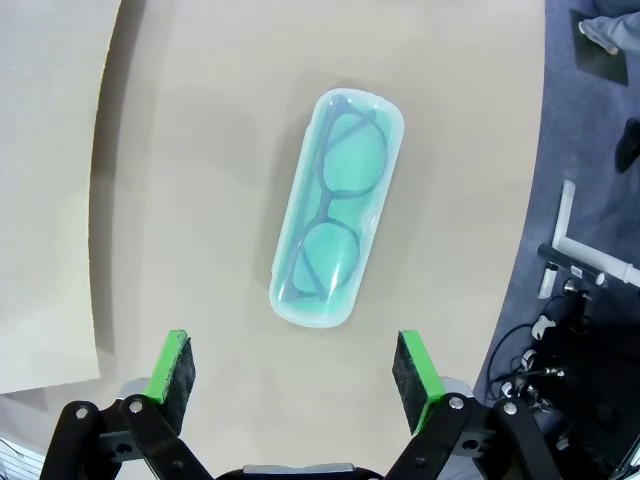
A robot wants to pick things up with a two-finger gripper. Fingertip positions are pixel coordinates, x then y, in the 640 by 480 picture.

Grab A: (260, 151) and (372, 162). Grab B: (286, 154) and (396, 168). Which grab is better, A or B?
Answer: B

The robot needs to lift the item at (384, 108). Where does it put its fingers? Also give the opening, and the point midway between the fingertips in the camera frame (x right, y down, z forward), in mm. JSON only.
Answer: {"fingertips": [[274, 193], [386, 221]], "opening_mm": 83, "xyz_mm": [8, -28, 252]}

